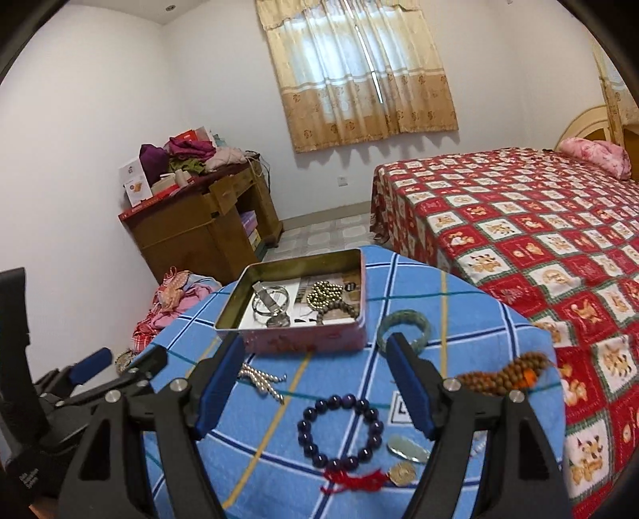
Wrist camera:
Depth-wise, the spot at (316,274) or the spot at (175,187): which comes first? Return JSON.
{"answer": "spot at (316,274)"}

Which has the larger distance to the camera, the spot at (434,411) or the spot at (318,353)? Return JSON.
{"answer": "spot at (318,353)"}

how far between the spot at (183,300) and the spot at (434,411)
In m, please. Return JSON.
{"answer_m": 1.279}

Work out how far the spot at (183,300) is from the camera's viewpoint. In m, please. Return JSON.
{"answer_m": 1.127}

Which of the two, the spot at (165,294) or the spot at (399,399), is further from the camera? Return JSON.
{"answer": "spot at (165,294)"}

Distance, the spot at (399,399) to the spot at (318,353) (m)? Return JSON.
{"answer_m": 0.115}

